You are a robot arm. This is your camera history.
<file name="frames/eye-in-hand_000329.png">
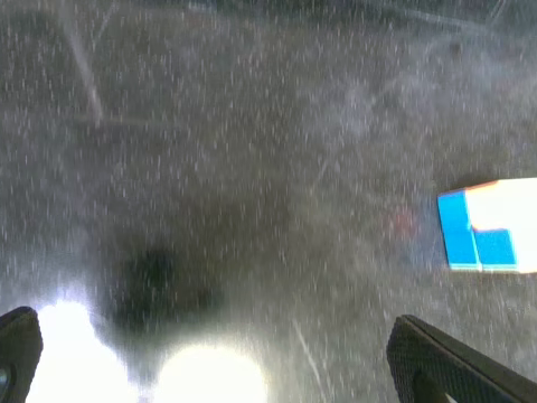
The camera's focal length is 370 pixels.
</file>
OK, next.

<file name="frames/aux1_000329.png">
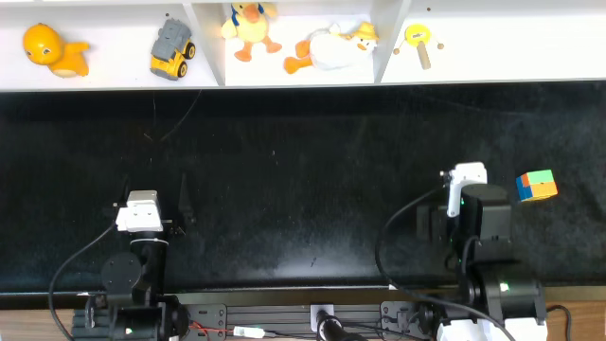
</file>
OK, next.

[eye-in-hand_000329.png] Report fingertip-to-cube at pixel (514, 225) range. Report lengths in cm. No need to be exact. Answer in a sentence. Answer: That's about 21 cm.
